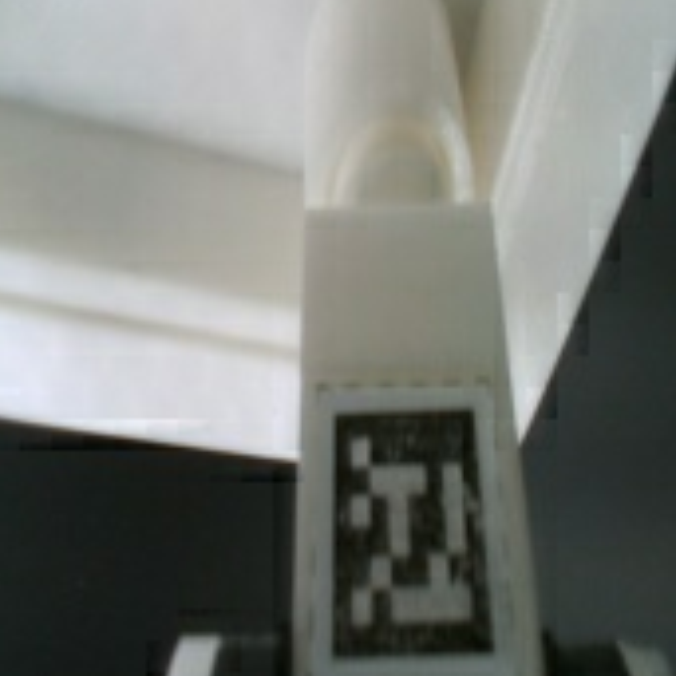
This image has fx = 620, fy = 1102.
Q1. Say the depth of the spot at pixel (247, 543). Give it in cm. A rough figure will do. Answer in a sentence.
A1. The estimated depth of the spot at pixel (247, 543) from the camera is 22 cm.

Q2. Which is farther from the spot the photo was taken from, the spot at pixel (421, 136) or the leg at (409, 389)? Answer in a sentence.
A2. Comparing the spot at pixel (421, 136) with the leg at (409, 389), the object at greater depth is the spot at pixel (421, 136).

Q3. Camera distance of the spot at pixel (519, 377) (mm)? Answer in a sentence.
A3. The distance from the camera to the spot at pixel (519, 377) is 146 mm.

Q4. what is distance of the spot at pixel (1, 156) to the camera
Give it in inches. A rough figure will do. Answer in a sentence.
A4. The camera is separated from the spot at pixel (1, 156) by 5 in.

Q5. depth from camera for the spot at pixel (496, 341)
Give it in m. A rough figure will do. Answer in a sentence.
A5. The spot at pixel (496, 341) is at a depth of 0.08 m.

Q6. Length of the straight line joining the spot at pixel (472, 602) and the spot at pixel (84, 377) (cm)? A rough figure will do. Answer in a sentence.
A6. The 3D distance between the spot at pixel (472, 602) and the spot at pixel (84, 377) comes to 10 cm.

